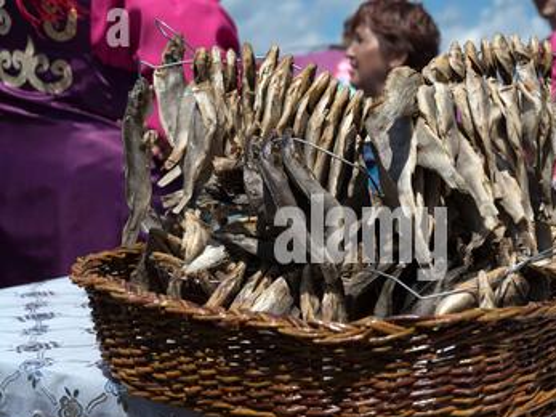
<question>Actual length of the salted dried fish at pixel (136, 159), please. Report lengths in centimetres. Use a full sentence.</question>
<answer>The span of the salted dried fish at pixel (136, 159) along its longest direction is 17 cm.</answer>
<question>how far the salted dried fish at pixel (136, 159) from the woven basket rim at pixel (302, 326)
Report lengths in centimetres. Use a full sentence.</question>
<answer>Measured in 3D, the distance from the salted dried fish at pixel (136, 159) to the woven basket rim at pixel (302, 326) is 34 cm.</answer>
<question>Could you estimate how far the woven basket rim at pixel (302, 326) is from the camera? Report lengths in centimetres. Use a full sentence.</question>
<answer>Relative to the camera, the woven basket rim at pixel (302, 326) sits at a depth of 120 cm.</answer>
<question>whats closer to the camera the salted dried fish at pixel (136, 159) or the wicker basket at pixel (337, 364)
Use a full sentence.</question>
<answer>When the salted dried fish at pixel (136, 159) and the wicker basket at pixel (337, 364) are compared by distance to the camera, the closer is the wicker basket.</answer>
